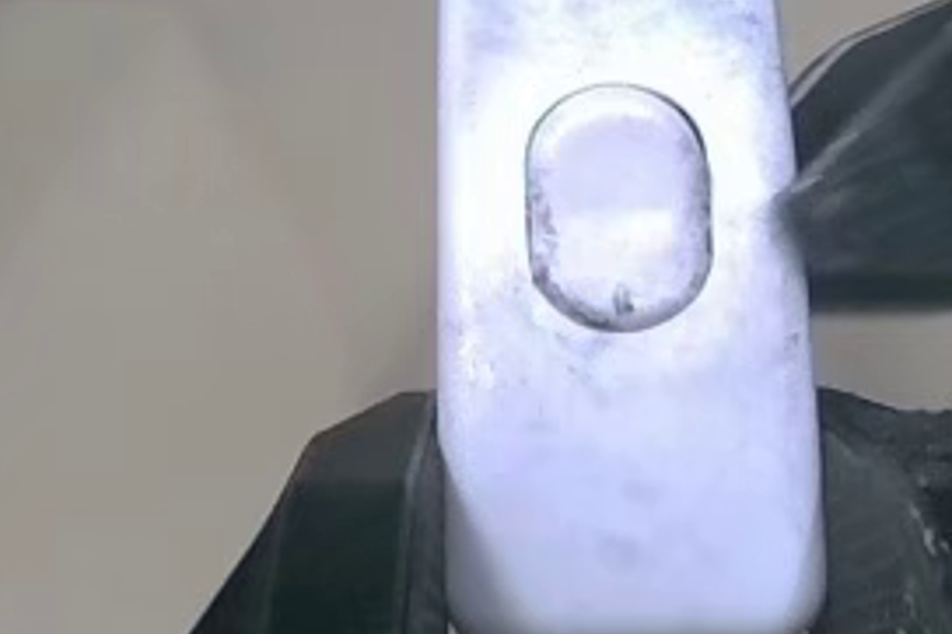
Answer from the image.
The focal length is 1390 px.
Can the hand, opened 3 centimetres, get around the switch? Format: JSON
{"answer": true}
